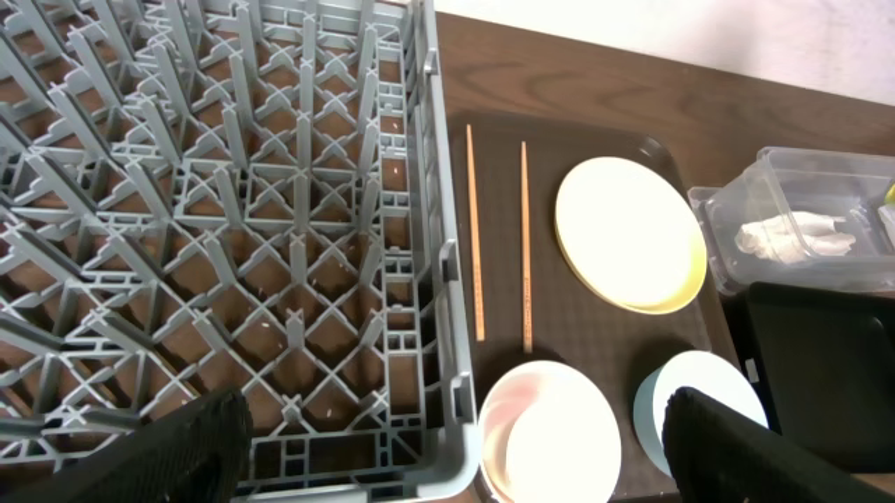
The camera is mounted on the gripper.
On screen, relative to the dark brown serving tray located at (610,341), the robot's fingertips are lower.
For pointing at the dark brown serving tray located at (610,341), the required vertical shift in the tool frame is down.
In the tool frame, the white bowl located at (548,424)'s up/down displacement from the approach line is 23cm down.
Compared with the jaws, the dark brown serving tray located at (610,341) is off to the right.
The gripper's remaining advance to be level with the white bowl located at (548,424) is 21cm.
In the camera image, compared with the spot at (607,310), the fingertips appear lower.
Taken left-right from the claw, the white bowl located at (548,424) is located 8cm to the right.
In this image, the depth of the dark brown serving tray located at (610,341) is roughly 45cm.
